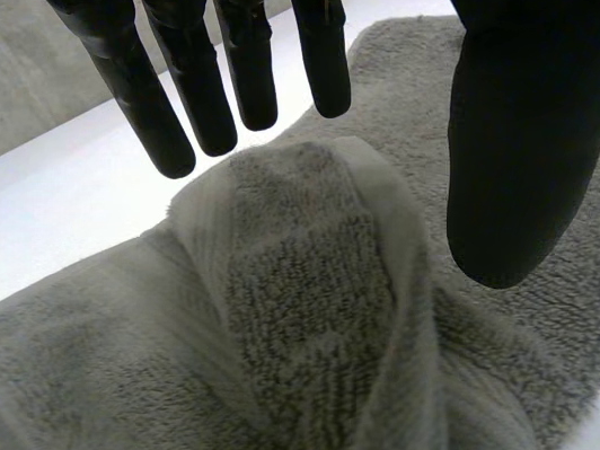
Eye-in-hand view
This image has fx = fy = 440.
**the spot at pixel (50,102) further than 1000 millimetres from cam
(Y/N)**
N

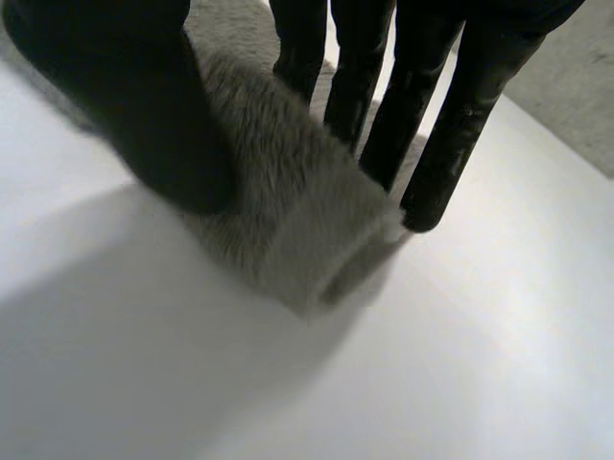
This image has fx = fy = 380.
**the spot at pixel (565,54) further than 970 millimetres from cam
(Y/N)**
N

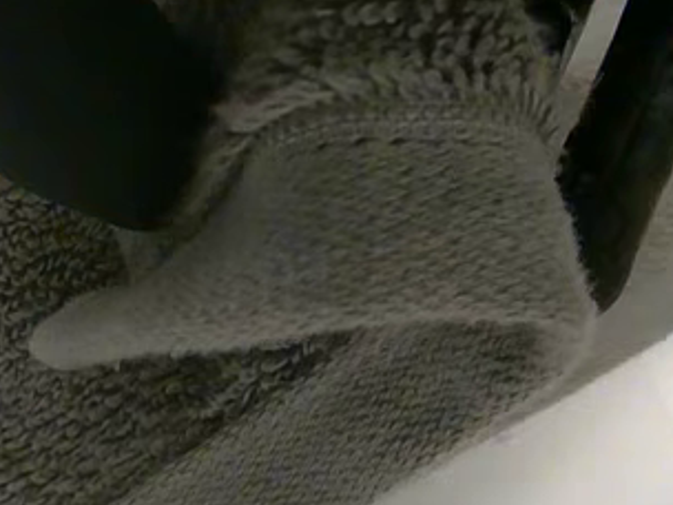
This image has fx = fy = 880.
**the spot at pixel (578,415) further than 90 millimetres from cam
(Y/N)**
Y

